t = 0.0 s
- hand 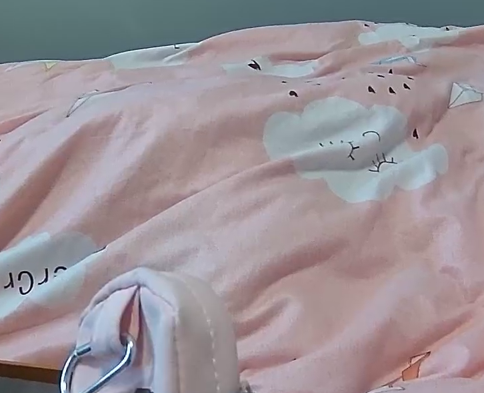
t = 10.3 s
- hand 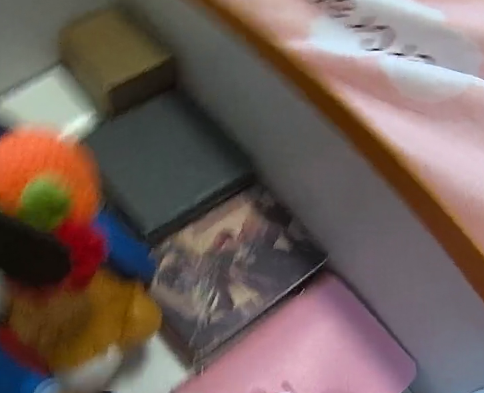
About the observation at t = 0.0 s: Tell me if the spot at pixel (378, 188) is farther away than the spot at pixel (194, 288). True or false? True.
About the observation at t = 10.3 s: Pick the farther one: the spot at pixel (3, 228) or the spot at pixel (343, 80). The spot at pixel (343, 80).
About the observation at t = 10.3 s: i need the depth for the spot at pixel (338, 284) Approximately 25.3 centimetres.
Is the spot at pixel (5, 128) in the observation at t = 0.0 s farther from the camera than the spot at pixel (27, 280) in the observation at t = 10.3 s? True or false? True.
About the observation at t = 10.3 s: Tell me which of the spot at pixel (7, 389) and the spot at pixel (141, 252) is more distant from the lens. The spot at pixel (141, 252).
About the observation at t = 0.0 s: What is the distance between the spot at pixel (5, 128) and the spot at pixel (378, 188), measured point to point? Approximately 54.5 centimetres.
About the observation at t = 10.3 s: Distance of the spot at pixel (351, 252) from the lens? Approximately 23.3 centimetres.
